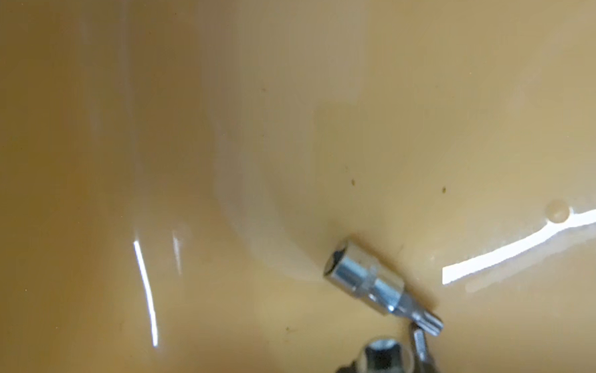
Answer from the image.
### From the camera, how far is the spot at pixel [518, 154] (inches)? No need to be exact. Number only.
4

### From the viewpoint of this shot, is the spot at pixel [481, 221] under 7 inches away?
yes

### which one closer to camera, the spot at pixel [413, 329] or the spot at pixel [578, 195]?
spot at pixel [578, 195]

### Where along the depth axis is the spot at pixel [229, 153], counting from the camera (inches)? No need to be exact. Number only.
4

### How far apart are the spot at pixel [1, 328] and the spot at pixel [578, 195] in real space, point to point (inches)? No need to be exact. Number only.
5

### Report the depth value at the spot at pixel [195, 215]. In inches, please. No need to be exact. Number only.
5

### Say the depth of the spot at pixel [1, 328]. In inches, please. No need to be exact. Number only.
4

### Judging from the image, how far is the spot at pixel [518, 154] from the spot at pixel [229, 153] (inches)? No need to be exact. Number only.
3

